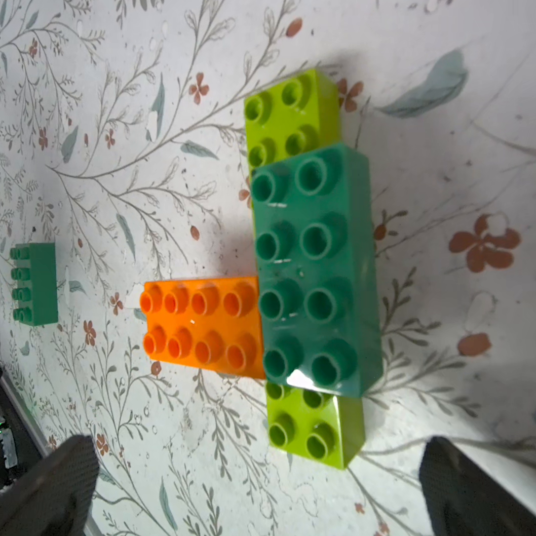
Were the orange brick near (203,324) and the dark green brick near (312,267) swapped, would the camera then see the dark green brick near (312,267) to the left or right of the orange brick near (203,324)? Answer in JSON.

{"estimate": "left"}

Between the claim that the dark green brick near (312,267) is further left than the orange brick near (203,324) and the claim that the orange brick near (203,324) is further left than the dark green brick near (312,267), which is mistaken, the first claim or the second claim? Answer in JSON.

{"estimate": "the first claim"}

